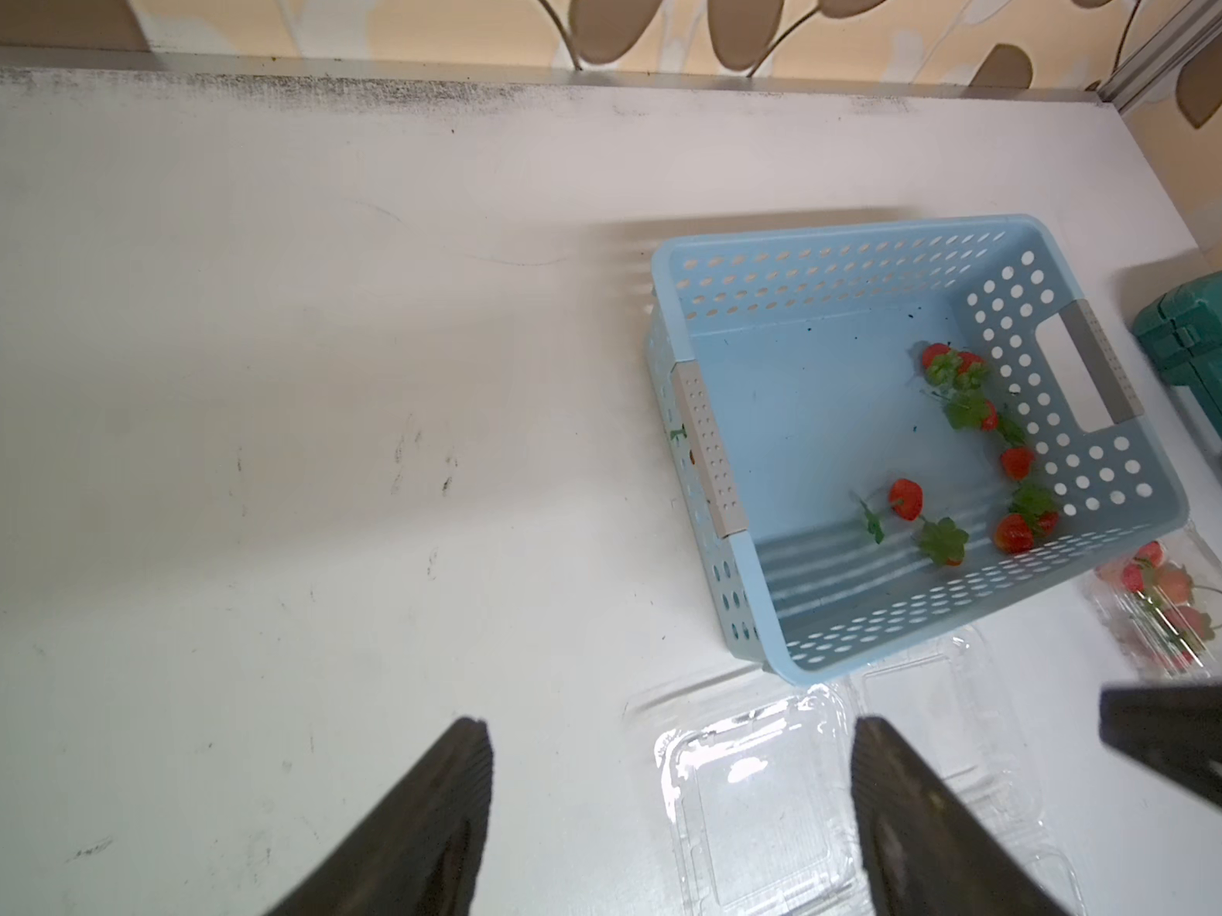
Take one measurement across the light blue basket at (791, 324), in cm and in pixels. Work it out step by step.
True size ≈ 21.4 cm
Edges: (818, 229), (976, 619)
Size in pixels = √((976 - 818)² + (619 - 229)²) = 421 px
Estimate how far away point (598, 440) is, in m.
0.31
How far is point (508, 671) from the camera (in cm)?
26.3
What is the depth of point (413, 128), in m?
0.35
